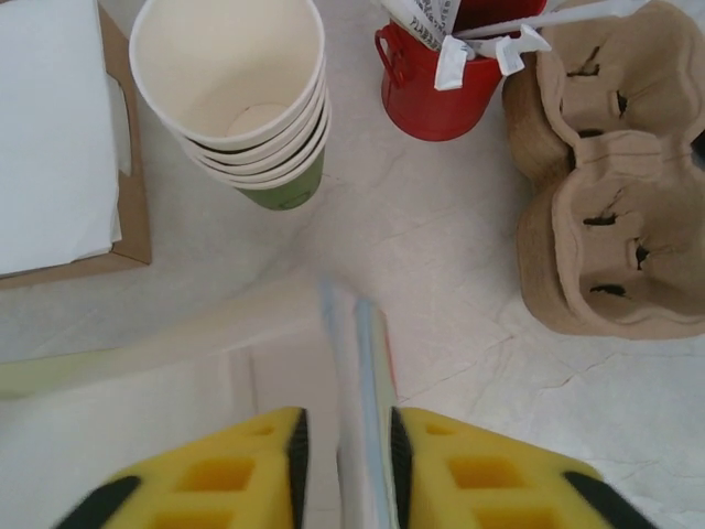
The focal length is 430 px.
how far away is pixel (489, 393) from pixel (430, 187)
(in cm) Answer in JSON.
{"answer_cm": 17}

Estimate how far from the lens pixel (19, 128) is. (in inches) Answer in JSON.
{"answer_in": 12}

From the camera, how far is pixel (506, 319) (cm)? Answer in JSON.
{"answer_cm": 34}

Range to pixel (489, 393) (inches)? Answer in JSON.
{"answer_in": 13}

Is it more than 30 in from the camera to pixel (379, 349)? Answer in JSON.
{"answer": false}

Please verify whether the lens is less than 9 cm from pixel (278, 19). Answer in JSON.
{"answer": false}

